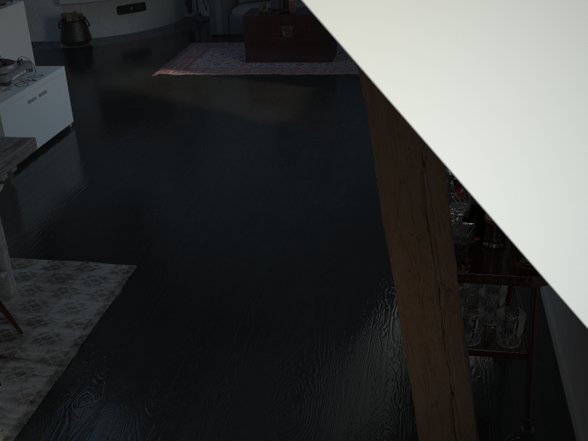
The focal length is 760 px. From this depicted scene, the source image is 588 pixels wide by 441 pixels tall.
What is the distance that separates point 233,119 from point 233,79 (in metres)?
1.26

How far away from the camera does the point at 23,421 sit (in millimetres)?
2898

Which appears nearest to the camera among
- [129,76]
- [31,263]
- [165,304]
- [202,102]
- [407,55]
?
[407,55]

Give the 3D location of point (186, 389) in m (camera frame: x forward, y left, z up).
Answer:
(3.07, 0.44, -0.69)

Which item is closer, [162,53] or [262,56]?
[262,56]

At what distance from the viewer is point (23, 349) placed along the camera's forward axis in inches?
131

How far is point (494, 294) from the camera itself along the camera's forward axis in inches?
108

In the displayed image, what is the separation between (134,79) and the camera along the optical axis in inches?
300

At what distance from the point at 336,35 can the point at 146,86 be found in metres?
6.78

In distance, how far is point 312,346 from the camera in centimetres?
332

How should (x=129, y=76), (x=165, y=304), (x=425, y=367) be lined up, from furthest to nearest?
(x=129, y=76), (x=165, y=304), (x=425, y=367)

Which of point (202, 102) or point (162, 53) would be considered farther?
point (162, 53)

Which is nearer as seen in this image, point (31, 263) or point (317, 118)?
point (31, 263)

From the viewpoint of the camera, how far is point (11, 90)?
18.0 ft

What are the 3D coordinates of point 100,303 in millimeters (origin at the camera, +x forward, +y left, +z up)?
(3681, 952, -410)

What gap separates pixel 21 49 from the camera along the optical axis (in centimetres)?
660

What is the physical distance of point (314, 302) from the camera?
12.0ft

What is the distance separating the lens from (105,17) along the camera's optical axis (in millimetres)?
9551

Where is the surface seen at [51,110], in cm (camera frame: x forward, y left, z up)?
(590, 191, 87)

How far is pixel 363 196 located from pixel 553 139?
12.9 feet

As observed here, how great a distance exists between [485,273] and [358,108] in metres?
4.12

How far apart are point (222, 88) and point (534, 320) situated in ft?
16.9

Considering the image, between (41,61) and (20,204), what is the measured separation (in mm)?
4216
